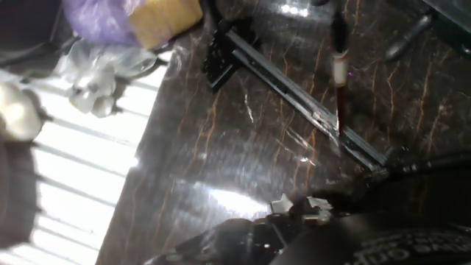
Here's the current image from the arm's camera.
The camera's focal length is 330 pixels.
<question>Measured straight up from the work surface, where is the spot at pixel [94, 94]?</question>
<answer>4.9cm</answer>
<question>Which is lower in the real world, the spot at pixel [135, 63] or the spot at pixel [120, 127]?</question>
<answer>the spot at pixel [120, 127]</answer>
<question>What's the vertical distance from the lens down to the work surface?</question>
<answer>46.3cm</answer>
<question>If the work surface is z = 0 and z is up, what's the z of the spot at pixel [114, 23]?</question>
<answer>8.2cm</answer>
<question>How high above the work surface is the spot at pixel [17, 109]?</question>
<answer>4.5cm</answer>
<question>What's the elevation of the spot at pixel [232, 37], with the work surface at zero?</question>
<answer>12.4cm</answer>
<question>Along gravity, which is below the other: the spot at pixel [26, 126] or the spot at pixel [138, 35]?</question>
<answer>the spot at pixel [26, 126]</answer>
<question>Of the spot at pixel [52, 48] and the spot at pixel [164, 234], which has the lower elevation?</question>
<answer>the spot at pixel [164, 234]</answer>
